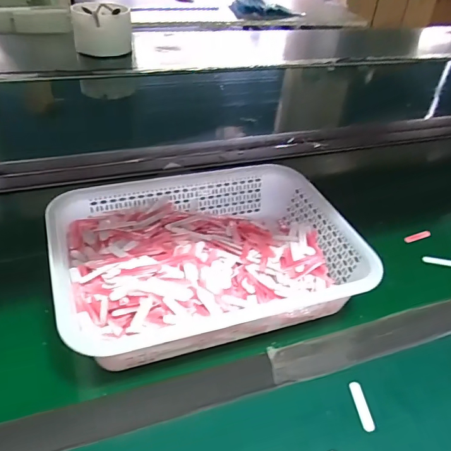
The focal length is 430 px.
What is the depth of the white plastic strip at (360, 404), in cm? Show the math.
Edge pixels: (352, 381), (371, 432)
Real size ≈ 5.6 cm
Size in the image = √((371 - 352)² + (432 - 381)²) = 54 px
Depth = focal length · real size / size in the image = 430 · 5.6 / 54 = 44.6 cm
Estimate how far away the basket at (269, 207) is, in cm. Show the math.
Edge pixels: (55, 313), (382, 262)
Real size ≈ 42.1 cm
Size in the image = √((382 - 55)² + (313 - 262)²) = 331 px
Depth = focal length · real size / size in the image = 430 · 42.1 / 331 = 54.7 cm
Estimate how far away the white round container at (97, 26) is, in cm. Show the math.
Edge pixels: (72, 30), (132, 30)
Real size ≈ 16.9 cm
Size in the image = 132 - 72 = 60 px
Depth = focal length · real size / size in the image = 430 · 16.9 / 60 = 121.1 cm
